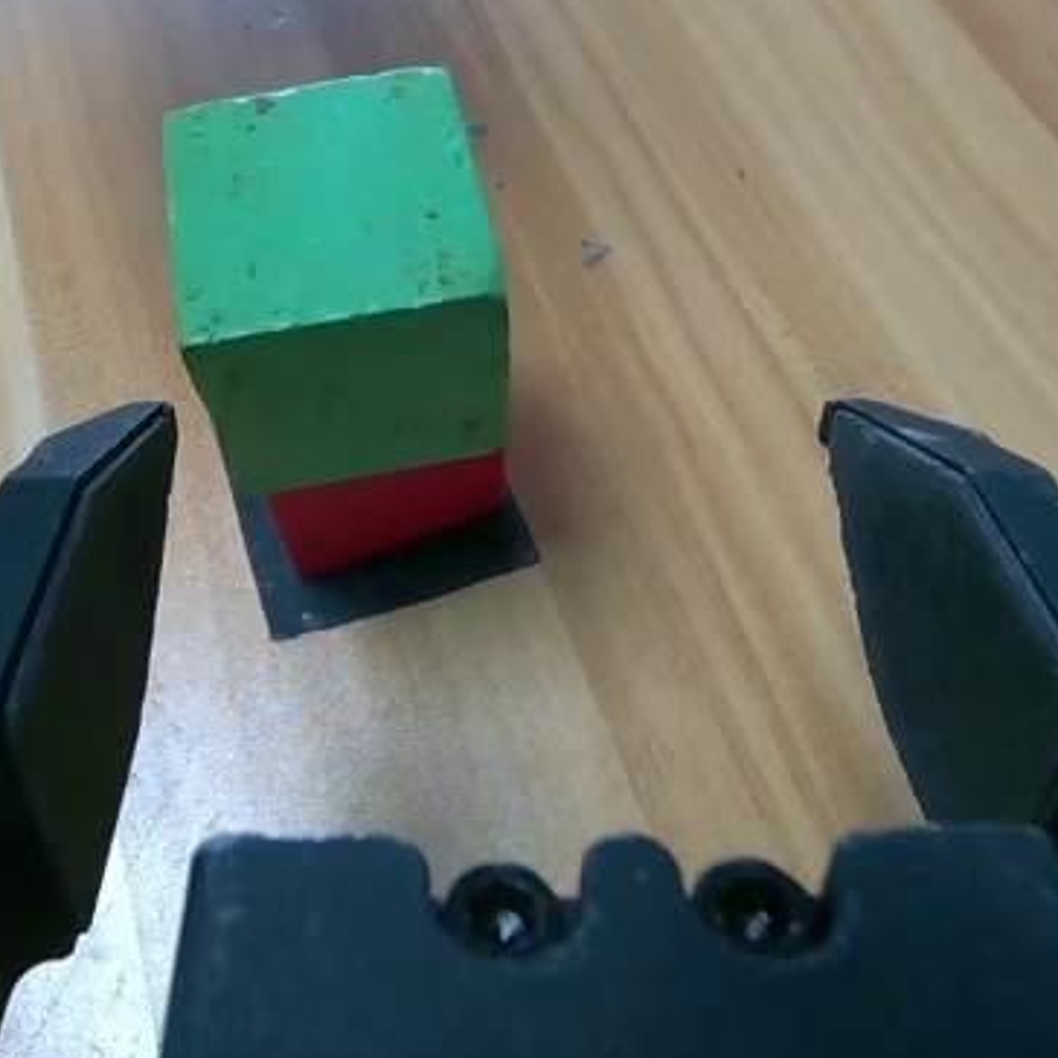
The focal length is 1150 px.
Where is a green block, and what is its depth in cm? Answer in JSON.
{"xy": [341, 286], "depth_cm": 13.2}
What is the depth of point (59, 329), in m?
0.232
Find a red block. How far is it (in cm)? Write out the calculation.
Pixel: (388, 510)
Opposite edges: (282, 539), (505, 483)
Size in the image = sqrt((505 - 282)^2 + (539 - 483)^2) = 230 px
Physical size: about 3.9 cm
Depth = focal length * physical size / size in the image = 1150 * 3.9 / 230 = 19.5 cm
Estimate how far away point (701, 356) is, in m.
0.215
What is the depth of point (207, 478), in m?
0.211
